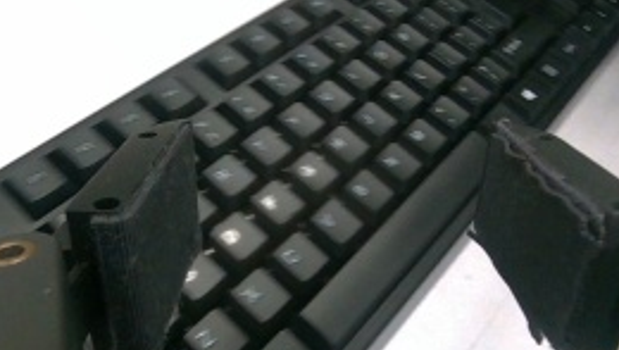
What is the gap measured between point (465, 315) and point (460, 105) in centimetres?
8.8

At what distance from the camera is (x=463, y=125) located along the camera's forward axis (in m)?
0.21

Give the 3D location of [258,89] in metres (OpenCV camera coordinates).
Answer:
(-0.020, -0.034, 0.208)

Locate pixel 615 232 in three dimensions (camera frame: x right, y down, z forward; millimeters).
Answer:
(45, 8, 75)

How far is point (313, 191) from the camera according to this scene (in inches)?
7.17

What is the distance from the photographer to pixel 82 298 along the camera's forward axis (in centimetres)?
7.5

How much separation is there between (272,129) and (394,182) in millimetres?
50

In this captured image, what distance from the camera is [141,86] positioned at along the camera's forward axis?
0.650 feet

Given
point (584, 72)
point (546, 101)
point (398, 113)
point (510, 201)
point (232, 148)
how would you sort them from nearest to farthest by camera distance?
point (510, 201), point (232, 148), point (398, 113), point (546, 101), point (584, 72)

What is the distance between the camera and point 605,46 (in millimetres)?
272

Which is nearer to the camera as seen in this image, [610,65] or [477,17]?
[477,17]

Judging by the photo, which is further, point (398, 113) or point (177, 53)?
point (177, 53)

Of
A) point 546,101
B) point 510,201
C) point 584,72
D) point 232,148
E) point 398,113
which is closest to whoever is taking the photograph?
point 510,201

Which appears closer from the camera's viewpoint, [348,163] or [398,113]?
[348,163]

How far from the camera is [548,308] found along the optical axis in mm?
86

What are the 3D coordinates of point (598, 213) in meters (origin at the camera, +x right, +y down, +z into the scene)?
(0.043, 0.006, 0.077)

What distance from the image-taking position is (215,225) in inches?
6.73

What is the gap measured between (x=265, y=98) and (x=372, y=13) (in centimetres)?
7.9

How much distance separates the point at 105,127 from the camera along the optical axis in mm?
183

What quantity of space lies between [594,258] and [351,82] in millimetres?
150

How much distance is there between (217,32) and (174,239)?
176 mm

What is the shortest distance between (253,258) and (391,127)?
79mm

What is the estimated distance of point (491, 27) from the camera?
0.25 metres
